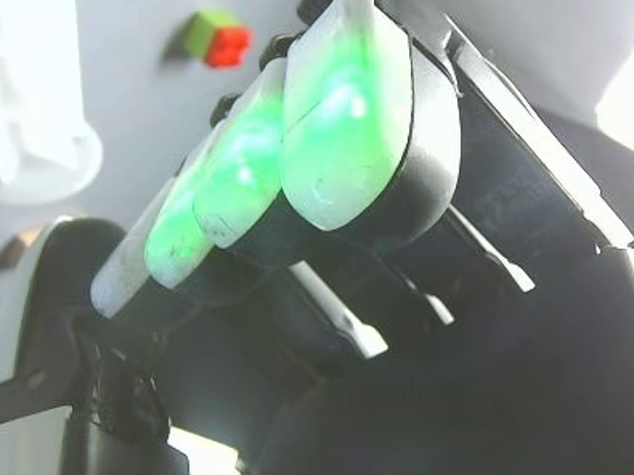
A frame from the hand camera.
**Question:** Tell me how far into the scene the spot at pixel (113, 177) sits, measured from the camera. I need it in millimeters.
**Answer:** The spot at pixel (113, 177) sits about 471 millimeters away.

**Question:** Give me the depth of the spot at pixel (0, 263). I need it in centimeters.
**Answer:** Somewhere near 42.6 centimeters.

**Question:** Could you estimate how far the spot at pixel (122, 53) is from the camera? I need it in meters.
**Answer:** Looks like 0.374 meters.

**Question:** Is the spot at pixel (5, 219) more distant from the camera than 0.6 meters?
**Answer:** No

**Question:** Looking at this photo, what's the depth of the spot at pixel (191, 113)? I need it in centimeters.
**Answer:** About 50.4 centimeters from the camera.

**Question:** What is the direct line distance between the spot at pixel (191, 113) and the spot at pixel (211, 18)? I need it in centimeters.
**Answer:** That's roughly 11.0 centimeters.

